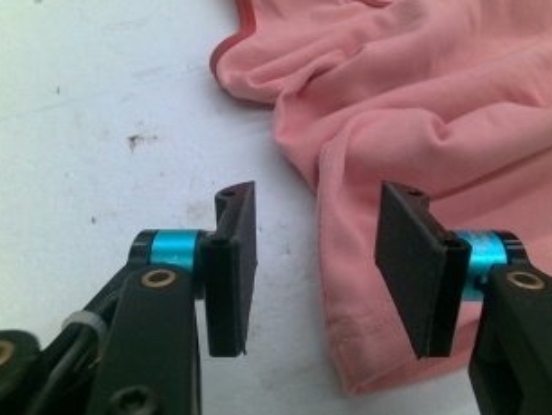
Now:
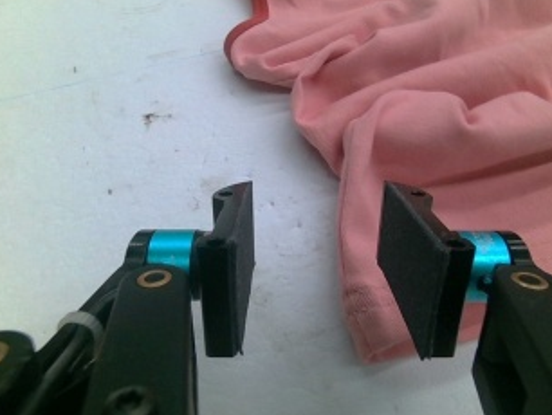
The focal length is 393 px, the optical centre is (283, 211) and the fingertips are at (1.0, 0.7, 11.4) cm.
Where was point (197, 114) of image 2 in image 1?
[183, 135]
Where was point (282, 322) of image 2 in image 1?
[271, 357]
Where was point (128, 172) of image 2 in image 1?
[113, 199]
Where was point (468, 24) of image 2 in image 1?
[459, 34]
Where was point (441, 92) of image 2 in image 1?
[416, 109]
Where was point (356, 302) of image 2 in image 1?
[338, 332]
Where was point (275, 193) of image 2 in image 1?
[263, 219]
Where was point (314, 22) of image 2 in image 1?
[302, 36]
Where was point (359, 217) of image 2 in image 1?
[340, 238]
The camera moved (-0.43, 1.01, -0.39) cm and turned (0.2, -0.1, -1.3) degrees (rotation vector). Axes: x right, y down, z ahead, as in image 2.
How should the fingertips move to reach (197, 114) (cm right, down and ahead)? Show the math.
Same point in image 1: (183, 135)
Lens distortion: small
Corrected for the turn = (183, 135) rotated by (-0.2, 0.1, 1.3) degrees = (186, 134)
Parallax in y = 134 - 114 = 20 px
Pixels from centre = 134 - 211 = -77 px
Depth = (focal length * move down - pixels from centre * move ahead) / parallax = (393 * 1.01 - (-77) * (-0.39)) / 20 = (396.93 - 30.03) / 20 = 366.9 / 20 = 18.3 cm
Right of the camera = (x - centre x) * depth / focal length = (197 - 283) * 18.3 / 393 = -4.0 cm
Down from the camera = (y - centre y) * depth / focal length = (114 - 211) * 18.3 / 393 = -4.5 cm
From the fingertips = (right, down, depth) - fingertips = (-4.0, -4.5, 18.3) - (1.0, 0.7, 11.4) = (-5.0, -5.2, 6.9) cm
Would the fingertips close on that exact spot? no
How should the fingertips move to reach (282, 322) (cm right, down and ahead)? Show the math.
Same point in image 1: (271, 357)
Lens distortion: small
Corrected for the turn = (271, 357) rotated by (-0.2, 0.1, 1.3) degrees = (268, 358)
Parallax in y = 358 - 322 = 36 px
Pixels from centre = 358 - 211 = 147 px
Depth = (focal length * move down - pixels from centre * move ahead) / parallax = (393 * 1.01 - 147 * (-0.39)) / 36 = (396.93 - (-57.33)) / 36 = 454.26 / 36 = 12.6 cm
Right of the camera = (x - centre x) * depth / focal length = (282 - 283) * 12.6 / 393 = 0.0 cm
Down from the camera = (y - centre y) * depth / focal length = (322 - 211) * 12.6 / 393 = 3.6 cm
From the fingertips = (right, down, depth) - fingertips = (0.0, 3.6, 12.6) - (1.0, 0.7, 11.4) = (-1.0, 2.9, 1.2) cm
Would the fingertips close on that exact spot? no
